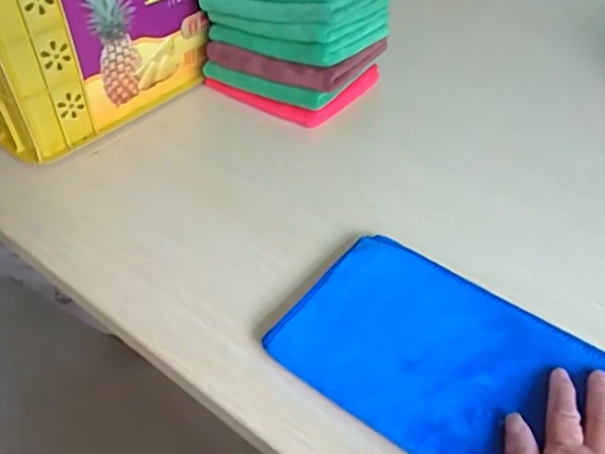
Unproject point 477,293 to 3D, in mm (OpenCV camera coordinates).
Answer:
(150, 57, 463)

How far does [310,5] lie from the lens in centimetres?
60.1

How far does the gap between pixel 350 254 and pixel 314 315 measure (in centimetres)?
7.9

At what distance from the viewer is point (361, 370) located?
1.326 ft

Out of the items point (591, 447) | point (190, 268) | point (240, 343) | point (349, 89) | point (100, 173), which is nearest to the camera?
point (591, 447)

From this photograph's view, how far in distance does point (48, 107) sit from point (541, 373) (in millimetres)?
552

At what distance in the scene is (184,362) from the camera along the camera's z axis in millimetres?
434

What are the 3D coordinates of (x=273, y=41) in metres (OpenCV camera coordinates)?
(-0.035, -0.223, 0.651)

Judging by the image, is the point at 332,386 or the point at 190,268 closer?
the point at 332,386

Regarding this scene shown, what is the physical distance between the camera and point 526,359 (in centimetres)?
41.2

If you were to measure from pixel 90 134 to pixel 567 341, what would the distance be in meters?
0.55

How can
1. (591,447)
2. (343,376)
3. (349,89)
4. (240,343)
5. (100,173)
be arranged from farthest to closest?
1. (349,89)
2. (100,173)
3. (240,343)
4. (343,376)
5. (591,447)

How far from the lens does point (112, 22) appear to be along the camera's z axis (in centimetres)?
60.9

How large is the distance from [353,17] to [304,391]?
1.485ft

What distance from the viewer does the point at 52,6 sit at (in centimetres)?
55.2

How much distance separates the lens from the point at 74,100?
2.004ft

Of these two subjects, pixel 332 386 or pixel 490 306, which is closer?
pixel 332 386

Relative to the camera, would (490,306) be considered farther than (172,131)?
No

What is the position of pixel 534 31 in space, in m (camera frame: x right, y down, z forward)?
(0.585, -0.492, 1.363)

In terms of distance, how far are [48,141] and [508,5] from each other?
3.863ft

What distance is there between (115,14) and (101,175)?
181 mm

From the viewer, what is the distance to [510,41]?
1.38 meters

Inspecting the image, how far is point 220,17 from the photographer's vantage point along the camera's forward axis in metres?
0.68
